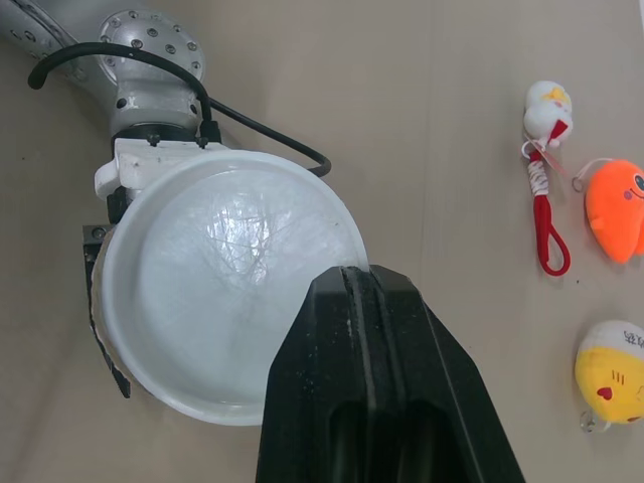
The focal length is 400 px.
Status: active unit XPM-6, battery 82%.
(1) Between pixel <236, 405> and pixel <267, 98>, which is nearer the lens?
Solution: pixel <236, 405>
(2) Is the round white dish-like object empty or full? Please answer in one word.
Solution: Empty
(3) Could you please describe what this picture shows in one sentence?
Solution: A robot arm with a round white dish-like object at its end is seen from above behind a dark gripper, with a few small colourful plush toys or charms off to the right.
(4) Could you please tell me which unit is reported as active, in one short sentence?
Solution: The active unit is XPM-6.
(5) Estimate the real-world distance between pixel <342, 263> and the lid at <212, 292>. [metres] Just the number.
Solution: 0.035
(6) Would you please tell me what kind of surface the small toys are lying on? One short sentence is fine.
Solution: They are lying on a plain, beige-grey surface.
